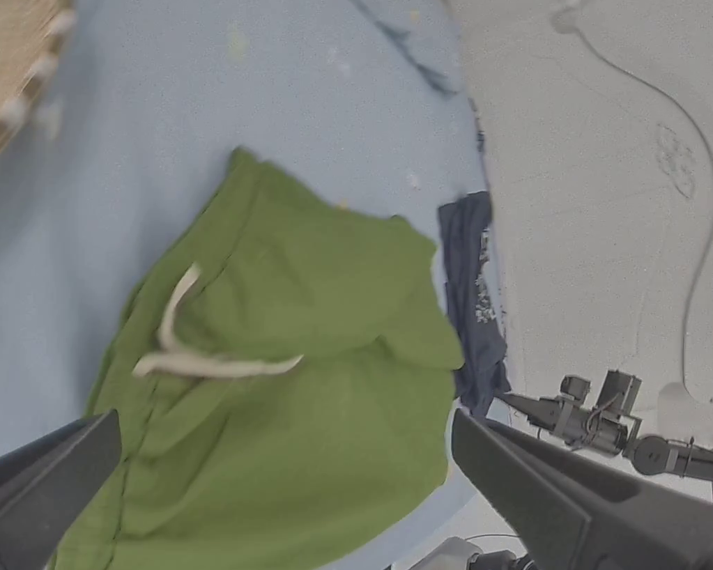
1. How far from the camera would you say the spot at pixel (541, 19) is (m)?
1.059 m
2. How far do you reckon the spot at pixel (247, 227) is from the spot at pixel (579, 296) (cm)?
92.9 cm
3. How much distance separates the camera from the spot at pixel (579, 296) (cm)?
89.6 cm
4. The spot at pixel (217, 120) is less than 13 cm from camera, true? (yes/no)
no
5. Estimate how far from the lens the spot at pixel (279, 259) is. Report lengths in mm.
262 mm
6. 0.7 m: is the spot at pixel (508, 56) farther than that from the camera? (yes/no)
yes
